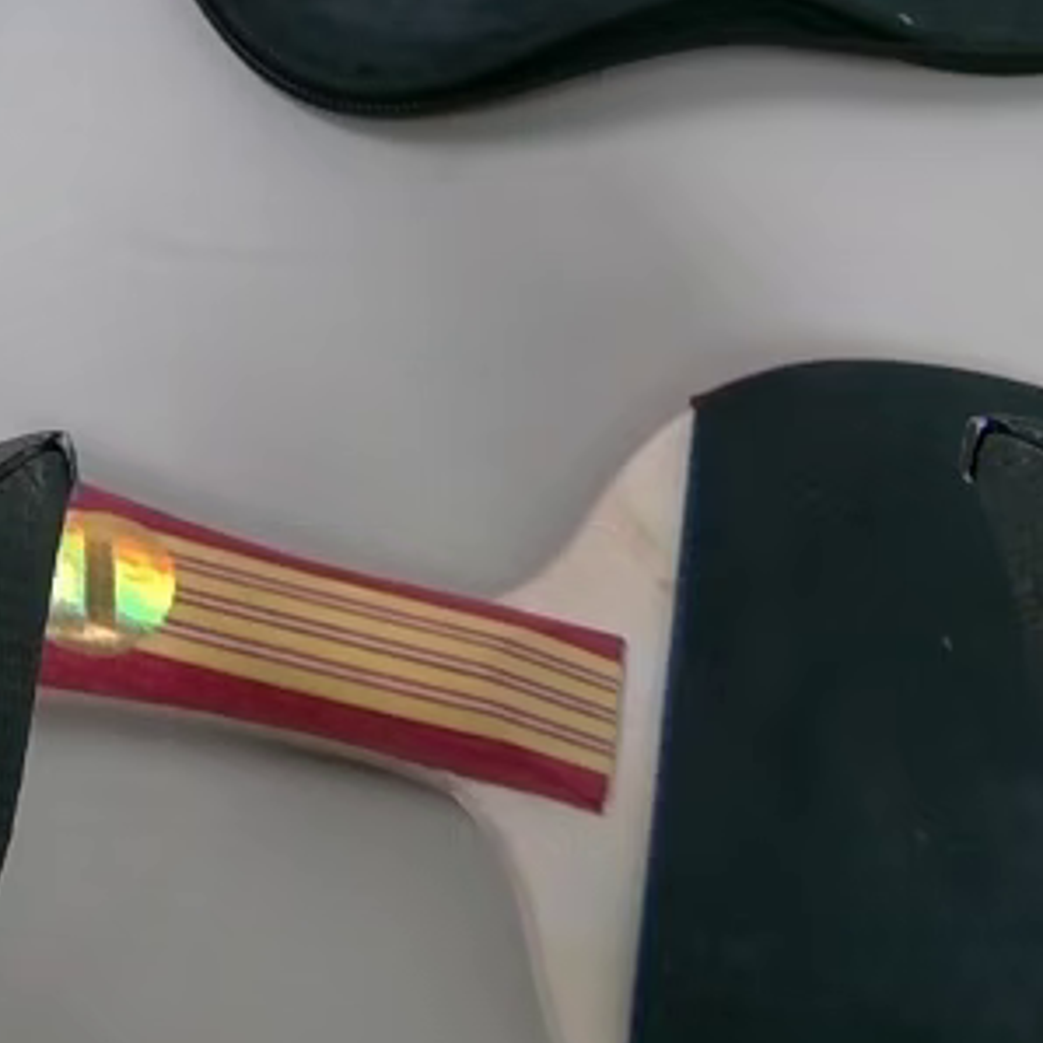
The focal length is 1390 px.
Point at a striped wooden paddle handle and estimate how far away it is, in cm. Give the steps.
Position in the image: (187, 617)
Endpoints: (319, 741), (356, 574)
Span in the image = √((356 − 319)² + (741 − 574)²) = 171 px
Physical span ≈ 2.3 cm
Depth = focal length × physical span ÷ span in the image = 1390 × 2.3 ÷ 171 = 18.7 cm
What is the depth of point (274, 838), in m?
0.18
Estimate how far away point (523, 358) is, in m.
0.23
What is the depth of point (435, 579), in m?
0.21
